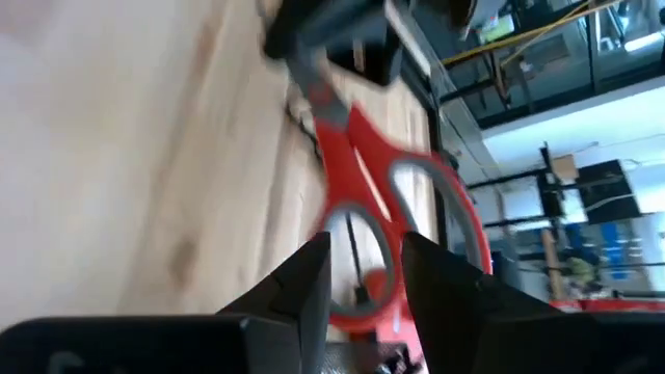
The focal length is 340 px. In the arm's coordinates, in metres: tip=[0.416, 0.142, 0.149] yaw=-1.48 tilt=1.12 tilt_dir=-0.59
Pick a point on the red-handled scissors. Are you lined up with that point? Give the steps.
Red-handled scissors: pixel (347, 134)
Going straight down, the gripper lands at: (141, 283)
Error right in the image ≈ 0.038 m
Error up in the image ≈ 0.075 m
Image right, in the arm's axes = (cos(yaw), sin(yaw)) = (cos(-1.48), sin(-1.48)) = (0.091, -0.996)
Image up, in the arm's axes = (-sin(yaw), cos(yaw)) = (0.996, 0.091)
Move = error right × image right + error up × image up = 0.038 × (0.091, -0.996) + 0.075 × (0.996, 0.091) = (0.078, -0.031) m
Goal = tip + move = (0.416, 0.142) + (0.078, -0.031) = (0.494, 0.111) m
Length of the move = √(0.078² + (-0.031)²) = 0.084 m
Lined up (within 0.02 m)? 0.084 ≥ 0.02, so no
